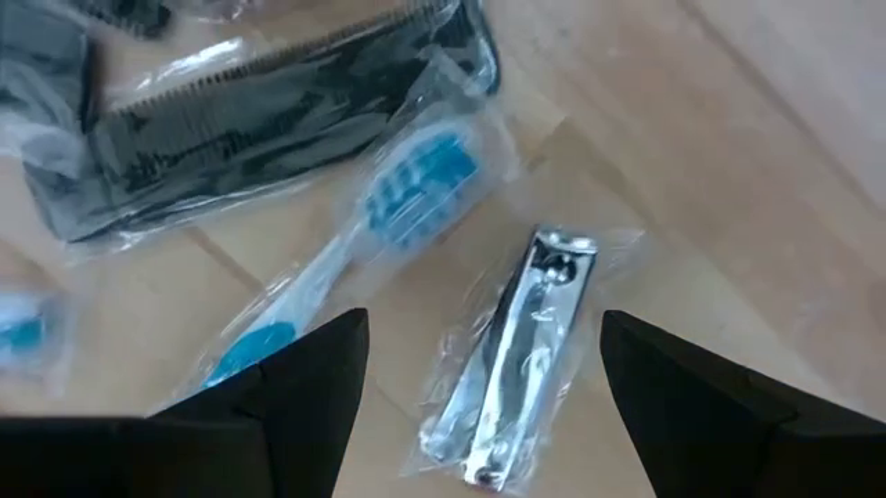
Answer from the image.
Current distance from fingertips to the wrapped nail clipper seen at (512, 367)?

20 millimetres

